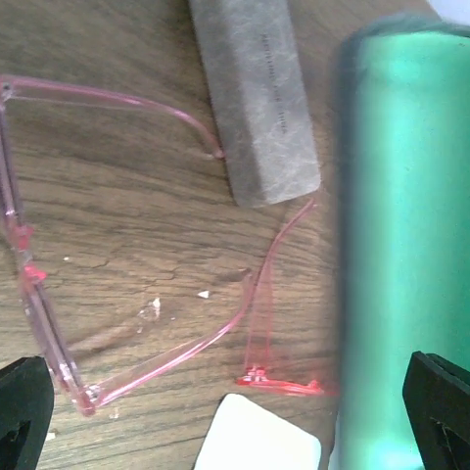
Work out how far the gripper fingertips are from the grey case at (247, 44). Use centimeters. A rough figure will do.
22 cm.

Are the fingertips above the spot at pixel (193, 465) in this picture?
Yes.

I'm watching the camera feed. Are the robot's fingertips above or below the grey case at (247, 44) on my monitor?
Below.

